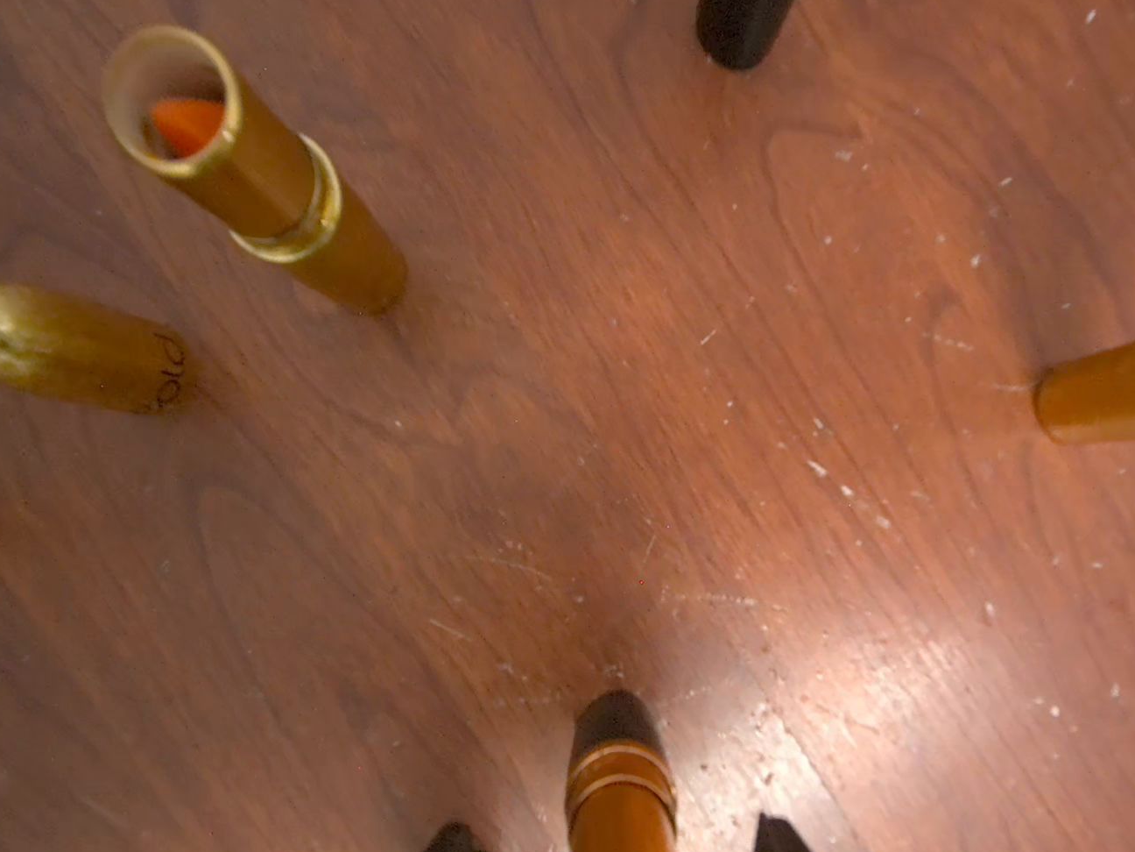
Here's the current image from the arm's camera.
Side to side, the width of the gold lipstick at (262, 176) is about 1.6 cm.
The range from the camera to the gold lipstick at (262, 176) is 8.4 cm.
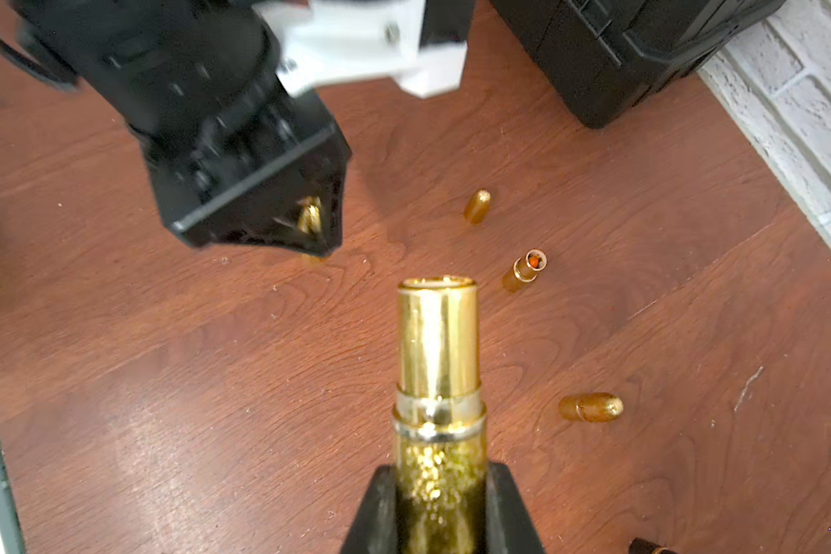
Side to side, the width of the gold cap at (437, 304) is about 1.5 cm.
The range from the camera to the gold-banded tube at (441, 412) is 8.0 cm.
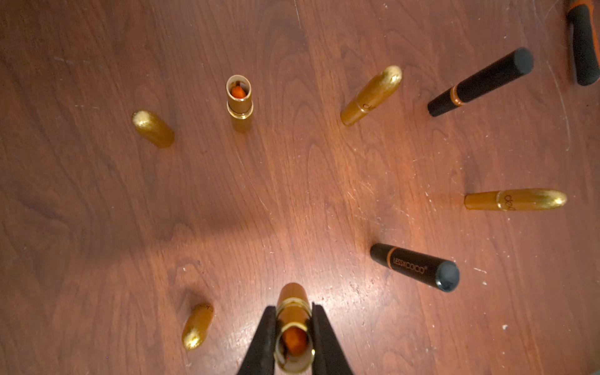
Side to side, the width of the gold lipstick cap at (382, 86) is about 1.8 cm.
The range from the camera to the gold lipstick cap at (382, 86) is 15.6 cm.
